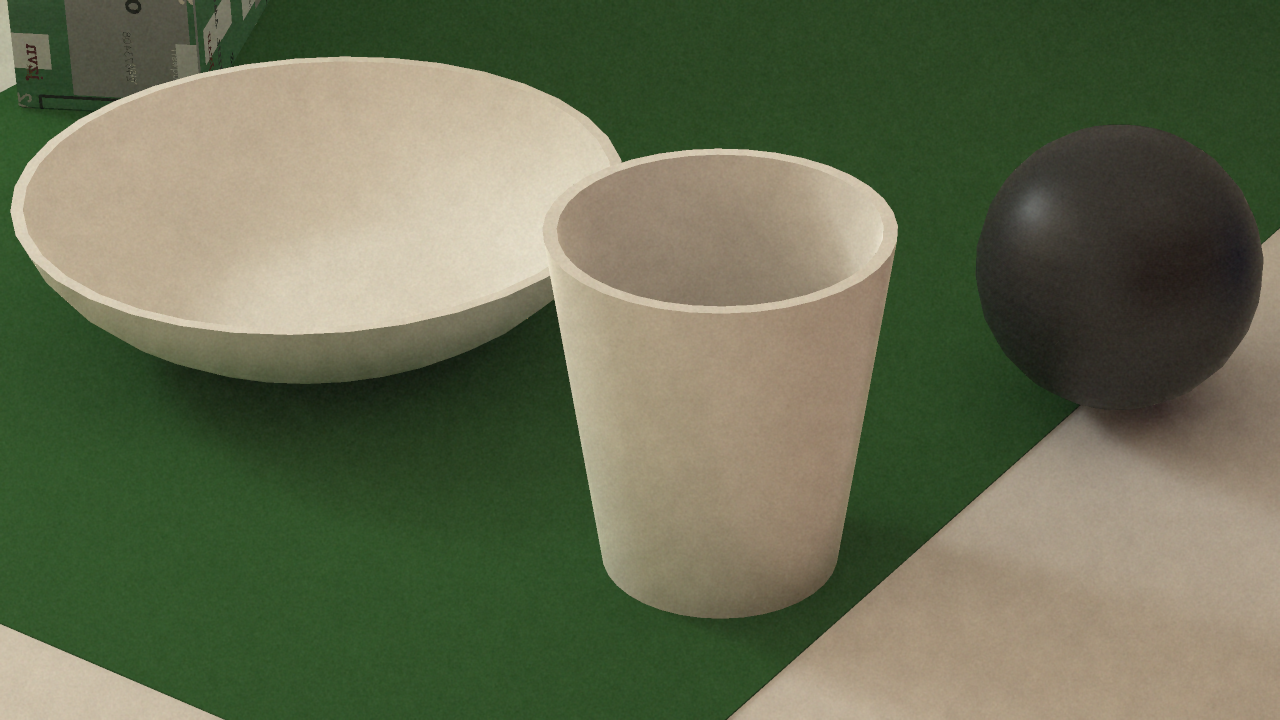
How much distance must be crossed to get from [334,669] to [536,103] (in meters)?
0.21

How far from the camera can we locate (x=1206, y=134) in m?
0.94

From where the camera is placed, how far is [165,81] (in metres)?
0.96

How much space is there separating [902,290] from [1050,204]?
3.58 inches

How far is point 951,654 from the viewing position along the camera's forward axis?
73.1 centimetres

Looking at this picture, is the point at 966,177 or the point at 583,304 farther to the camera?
the point at 966,177

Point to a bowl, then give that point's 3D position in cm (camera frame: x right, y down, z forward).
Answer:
(308,214), at (-8.6, -3.8, 89.9)

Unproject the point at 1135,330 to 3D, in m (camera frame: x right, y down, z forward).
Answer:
(0.112, -0.007, 0.779)

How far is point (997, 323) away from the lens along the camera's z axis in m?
0.80

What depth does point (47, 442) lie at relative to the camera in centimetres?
81.0

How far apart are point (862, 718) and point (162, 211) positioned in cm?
26.8

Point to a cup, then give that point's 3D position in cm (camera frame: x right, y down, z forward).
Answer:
[720,389], at (1.6, 0.6, 70.5)

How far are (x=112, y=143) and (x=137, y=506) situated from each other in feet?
0.45

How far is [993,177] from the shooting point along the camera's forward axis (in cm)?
92.4

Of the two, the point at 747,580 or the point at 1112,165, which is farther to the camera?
the point at 1112,165

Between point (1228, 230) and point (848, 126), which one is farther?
point (848, 126)

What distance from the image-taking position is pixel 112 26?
95.0 centimetres

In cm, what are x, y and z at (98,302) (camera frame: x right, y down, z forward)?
(-12.5, -1.3, 79.8)

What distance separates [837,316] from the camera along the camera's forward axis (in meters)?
0.70
